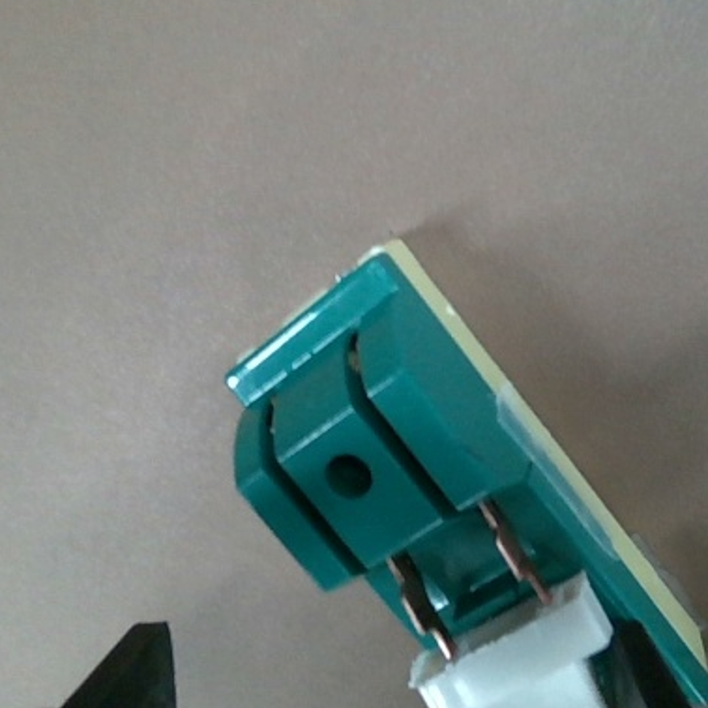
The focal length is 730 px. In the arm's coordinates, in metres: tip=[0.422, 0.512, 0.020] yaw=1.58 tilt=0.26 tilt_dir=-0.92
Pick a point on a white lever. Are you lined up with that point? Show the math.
White lever: pixel (529, 675)
Going straight down, the gripper lands at: (410, 578)
Offset right in the image ≈ 0.033 m
Offset up in the image ≈ 0.009 m, after correcting for the viewing angle (in raw pixels, the point is below the landing spot)
Image right, in the arm's axes = (cos(yaw), sin(yaw)) = (cos(1.58), sin(1.58)) = (-0.009, 1.000)
Image up, in the arm's axes = (-sin(yaw), cos(yaw)) = (-1.000, -0.009)
Move = offset right × image right + offset up × image up = 0.033 × (-0.009, 1.000) + 0.009 × (-1.000, -0.009) = (-0.009, 0.033) m
New position = tip + move = (0.422, 0.512) + (-0.009, 0.033) = (0.413, 0.545) m
Distance to move = √((-0.009)² + 0.033²) = 0.034 m
Lined up (within 0.02 m)? 0.034 ≥ 0.02, so no
